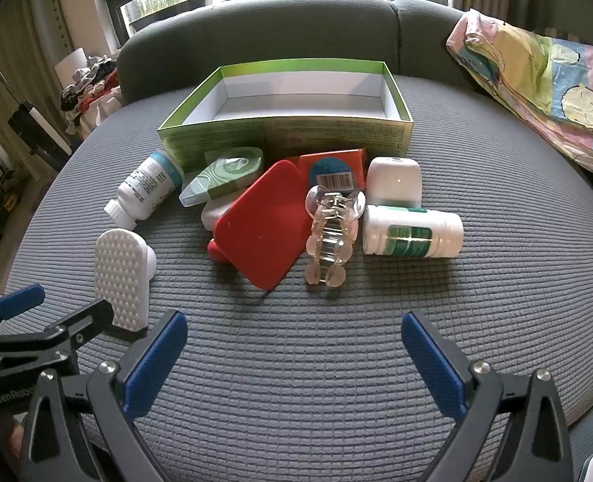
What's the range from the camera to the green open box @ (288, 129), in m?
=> approx. 0.234 m
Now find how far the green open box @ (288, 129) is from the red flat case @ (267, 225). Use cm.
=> approx. 10.6 cm
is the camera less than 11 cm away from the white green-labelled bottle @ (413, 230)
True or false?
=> false
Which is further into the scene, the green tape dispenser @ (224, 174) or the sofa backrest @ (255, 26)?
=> the sofa backrest
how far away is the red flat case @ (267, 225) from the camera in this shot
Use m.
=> approx. 0.193 m
